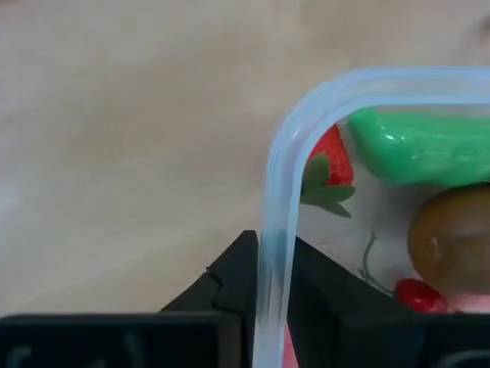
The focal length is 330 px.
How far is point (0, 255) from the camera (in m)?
0.143
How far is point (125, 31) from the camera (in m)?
0.120
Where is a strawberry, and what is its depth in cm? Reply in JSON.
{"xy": [329, 168], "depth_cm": 12.3}
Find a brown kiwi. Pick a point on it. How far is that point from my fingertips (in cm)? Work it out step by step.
Where the fingertips would meet: at (268, 245), depth ≈ 11.0 cm
Brown kiwi: at (480, 237), depth ≈ 13.0 cm
Forward = object depth − fingertip depth = 13.0 − 11.0 = 2.0 cm
Right of the fingertips ≈ 8.6 cm
Down from the fingertips ≈ 0.1 cm
Distance = √(forward² + right² + down²) = √(2.0² + 8.6² + 0.1²) = 8.8 cm
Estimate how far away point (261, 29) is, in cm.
12.7
